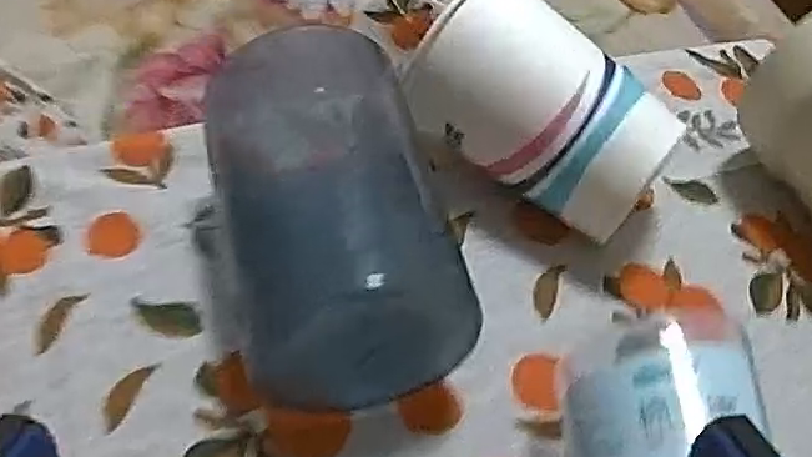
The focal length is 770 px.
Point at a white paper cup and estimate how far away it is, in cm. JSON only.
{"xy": [508, 81], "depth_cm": 24.5}
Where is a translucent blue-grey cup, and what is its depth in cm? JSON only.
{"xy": [356, 301], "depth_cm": 18.4}
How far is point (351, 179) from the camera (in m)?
0.204
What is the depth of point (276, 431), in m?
0.214
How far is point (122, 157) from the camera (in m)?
0.277
